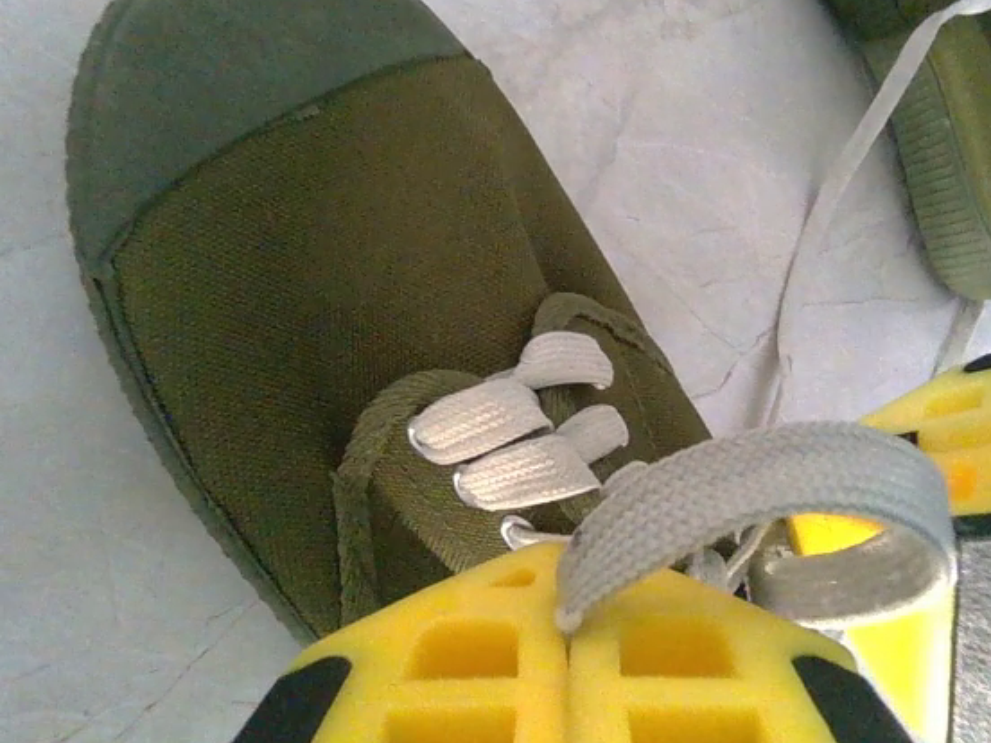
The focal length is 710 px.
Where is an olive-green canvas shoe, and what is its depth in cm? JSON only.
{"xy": [329, 234], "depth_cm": 12.4}
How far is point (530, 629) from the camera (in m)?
0.069
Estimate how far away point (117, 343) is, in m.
0.117
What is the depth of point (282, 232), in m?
0.121
